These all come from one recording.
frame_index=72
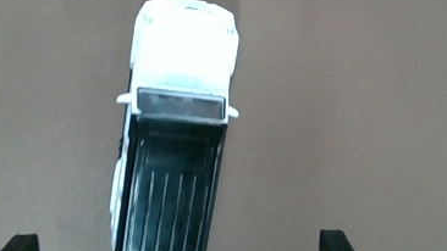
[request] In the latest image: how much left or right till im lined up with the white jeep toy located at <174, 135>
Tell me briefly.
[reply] Maybe 0.6 cm left.
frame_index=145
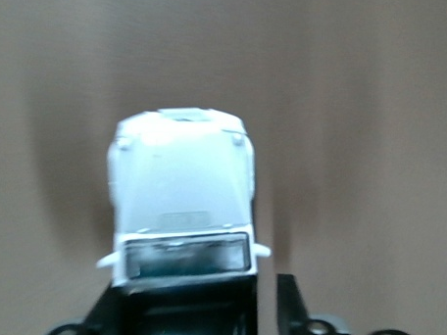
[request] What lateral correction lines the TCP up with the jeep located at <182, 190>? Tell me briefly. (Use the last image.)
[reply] 0.4 cm left, approximately.
